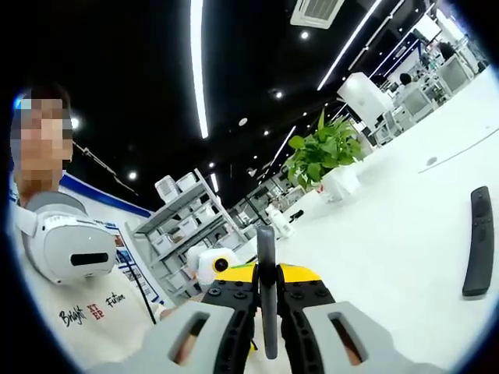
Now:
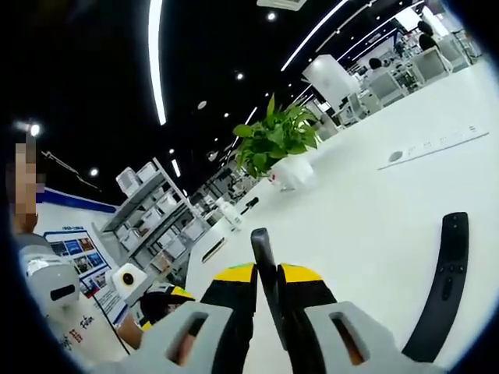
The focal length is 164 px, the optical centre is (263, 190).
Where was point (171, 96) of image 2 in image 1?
[213, 111]
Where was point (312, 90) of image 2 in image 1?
[347, 110]
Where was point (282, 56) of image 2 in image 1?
[317, 75]
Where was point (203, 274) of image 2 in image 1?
hidden
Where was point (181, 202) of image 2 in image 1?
[219, 214]
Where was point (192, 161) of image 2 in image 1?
[231, 177]
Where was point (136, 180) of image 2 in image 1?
[176, 188]
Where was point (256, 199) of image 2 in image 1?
[301, 211]
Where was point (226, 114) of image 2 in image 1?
[266, 132]
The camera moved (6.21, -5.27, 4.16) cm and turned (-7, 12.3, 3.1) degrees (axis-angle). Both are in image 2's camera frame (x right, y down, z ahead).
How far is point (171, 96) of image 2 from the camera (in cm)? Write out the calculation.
Match in image 1: (213, 111)
Lens distortion: too large to triangulate
Depth by eye ≈ 216.5 cm
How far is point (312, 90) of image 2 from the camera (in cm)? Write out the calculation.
Match in image 1: (347, 110)
Lens distortion: too large to triangulate
Depth by eye ≈ 488.6 cm
